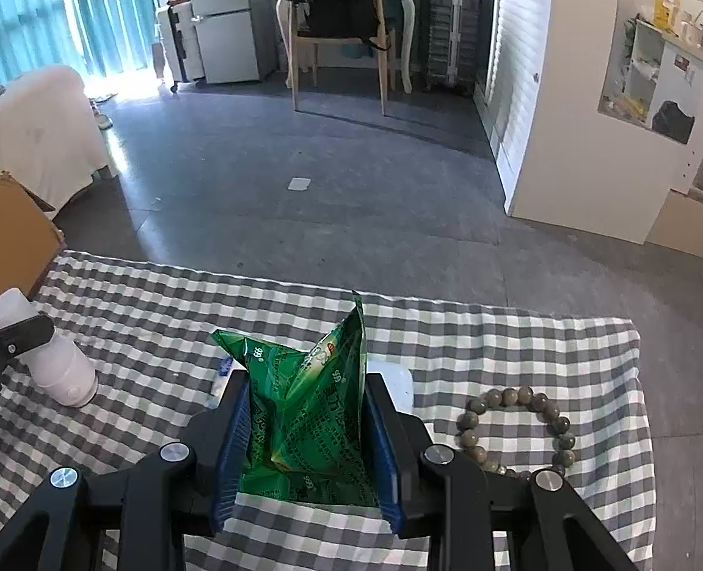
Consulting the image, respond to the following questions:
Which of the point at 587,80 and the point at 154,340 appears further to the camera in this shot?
the point at 587,80

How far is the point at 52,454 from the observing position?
0.624 feet

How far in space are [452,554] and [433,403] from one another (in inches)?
7.56

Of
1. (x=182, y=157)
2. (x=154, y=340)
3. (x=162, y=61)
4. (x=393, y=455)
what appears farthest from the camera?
(x=162, y=61)

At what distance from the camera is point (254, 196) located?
4.124 ft

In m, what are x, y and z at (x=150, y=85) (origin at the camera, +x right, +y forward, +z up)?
(-1.561, 2.396, 1.621)

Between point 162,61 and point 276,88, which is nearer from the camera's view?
point 276,88

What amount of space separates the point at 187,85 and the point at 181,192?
1513 mm

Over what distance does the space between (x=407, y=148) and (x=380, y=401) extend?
153.5cm

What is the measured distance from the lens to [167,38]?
187.9 cm

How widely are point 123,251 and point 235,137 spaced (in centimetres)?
78.9

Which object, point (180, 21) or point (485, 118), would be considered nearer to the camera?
point (485, 118)

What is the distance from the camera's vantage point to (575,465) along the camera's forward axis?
195 mm

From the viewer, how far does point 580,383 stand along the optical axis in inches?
9.19

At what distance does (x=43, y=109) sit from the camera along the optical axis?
2.981 feet

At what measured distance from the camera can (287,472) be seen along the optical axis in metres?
0.100

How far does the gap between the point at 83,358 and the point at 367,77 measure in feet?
7.696

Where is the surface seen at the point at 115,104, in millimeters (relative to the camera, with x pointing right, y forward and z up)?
(-1749, 2211, 1397)

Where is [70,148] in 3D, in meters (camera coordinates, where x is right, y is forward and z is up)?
(-1.071, 1.089, 0.544)

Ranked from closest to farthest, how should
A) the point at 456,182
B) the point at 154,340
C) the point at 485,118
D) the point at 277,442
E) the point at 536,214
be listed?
the point at 277,442 < the point at 154,340 < the point at 536,214 < the point at 456,182 < the point at 485,118

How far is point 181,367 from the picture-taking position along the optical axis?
0.250m

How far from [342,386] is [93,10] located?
12.328 ft

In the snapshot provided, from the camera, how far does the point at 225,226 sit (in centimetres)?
115.9
